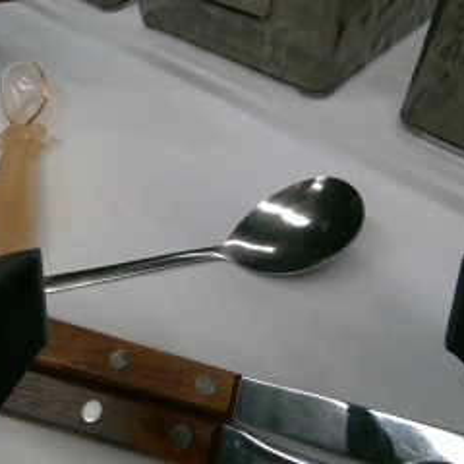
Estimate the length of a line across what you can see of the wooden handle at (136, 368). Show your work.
Real span ~ 1.3 cm
Opposite edges: (131, 390), (142, 347)
Span in the image = sqrt((142 - 131)**2 + (390 - 347)**2) = 44 px
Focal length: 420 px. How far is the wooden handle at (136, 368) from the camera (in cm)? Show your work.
Distance = focal length * real span / span in the image = 420 * 1.3 / 44 = 12.4 cm
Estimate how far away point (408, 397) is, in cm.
12.2
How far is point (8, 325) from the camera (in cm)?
7.4
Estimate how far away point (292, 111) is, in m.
0.210
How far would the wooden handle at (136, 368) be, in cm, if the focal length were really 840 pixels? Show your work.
Distance = focal length * real span / span in the image = 840 * 1.3 / 44 = 24.8 cm
